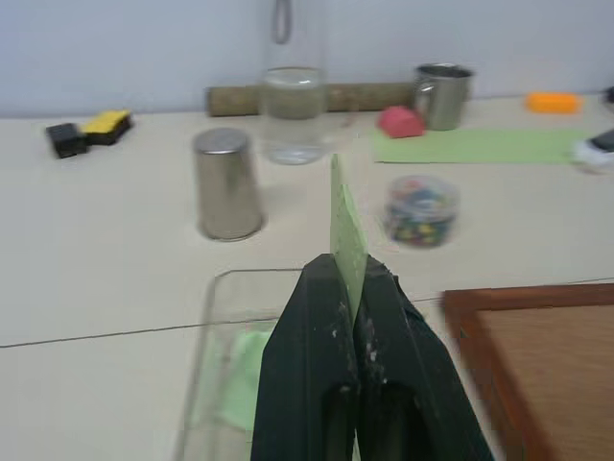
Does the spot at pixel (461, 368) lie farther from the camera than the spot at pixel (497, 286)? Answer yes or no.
no

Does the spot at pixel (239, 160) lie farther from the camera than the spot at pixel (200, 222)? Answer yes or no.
no

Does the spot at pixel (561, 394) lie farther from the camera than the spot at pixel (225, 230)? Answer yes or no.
no

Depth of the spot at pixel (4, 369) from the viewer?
around 9.2 in

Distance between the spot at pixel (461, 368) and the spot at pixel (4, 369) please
around 11.2 in

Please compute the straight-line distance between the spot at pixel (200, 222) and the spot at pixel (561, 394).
around 11.9 in

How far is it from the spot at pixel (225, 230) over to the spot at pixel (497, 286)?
around 8.7 in

